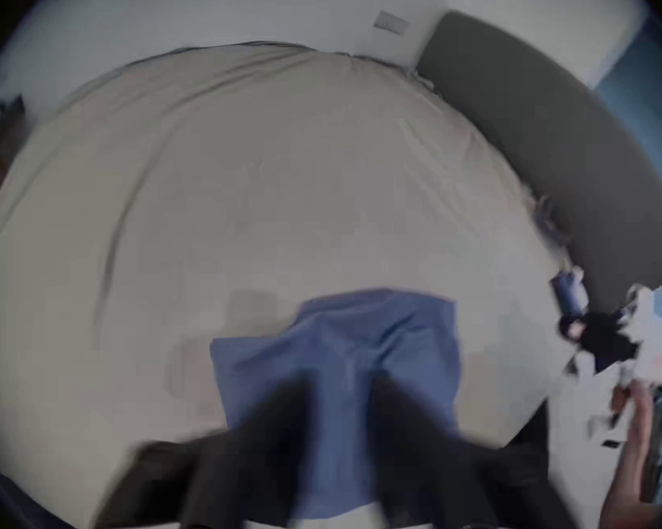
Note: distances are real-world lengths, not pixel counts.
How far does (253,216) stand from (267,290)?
0.10 metres

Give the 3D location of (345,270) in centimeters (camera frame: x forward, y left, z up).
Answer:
(26.9, -1.7, -0.8)

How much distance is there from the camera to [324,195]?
32.1 cm

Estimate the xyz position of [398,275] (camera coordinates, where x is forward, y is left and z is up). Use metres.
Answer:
(0.280, -0.085, -0.013)

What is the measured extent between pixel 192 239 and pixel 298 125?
1.014ft

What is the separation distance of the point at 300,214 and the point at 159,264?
0.19 metres

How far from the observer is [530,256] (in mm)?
366

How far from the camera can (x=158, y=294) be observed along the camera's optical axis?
21.1 centimetres

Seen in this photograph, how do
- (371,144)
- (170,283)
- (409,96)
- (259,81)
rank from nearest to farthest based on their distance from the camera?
(170,283) → (371,144) → (259,81) → (409,96)

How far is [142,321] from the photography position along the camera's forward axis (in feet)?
0.63

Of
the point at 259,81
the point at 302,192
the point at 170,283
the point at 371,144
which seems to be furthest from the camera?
the point at 259,81

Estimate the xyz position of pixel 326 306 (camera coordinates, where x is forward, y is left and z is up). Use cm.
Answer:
(24.2, 0.5, -4.5)

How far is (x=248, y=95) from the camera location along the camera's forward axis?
0.45 meters

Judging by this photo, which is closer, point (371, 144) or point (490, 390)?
point (490, 390)

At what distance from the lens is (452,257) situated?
0.31 metres

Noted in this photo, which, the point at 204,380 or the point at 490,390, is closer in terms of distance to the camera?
the point at 204,380

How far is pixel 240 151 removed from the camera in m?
0.34

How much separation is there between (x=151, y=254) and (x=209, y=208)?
0.321 ft

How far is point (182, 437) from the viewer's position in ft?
0.51

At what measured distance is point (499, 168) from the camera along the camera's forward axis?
0.52 m

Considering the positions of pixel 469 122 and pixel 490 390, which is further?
pixel 469 122

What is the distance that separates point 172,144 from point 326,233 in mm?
347

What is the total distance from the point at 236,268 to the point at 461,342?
11.44 inches
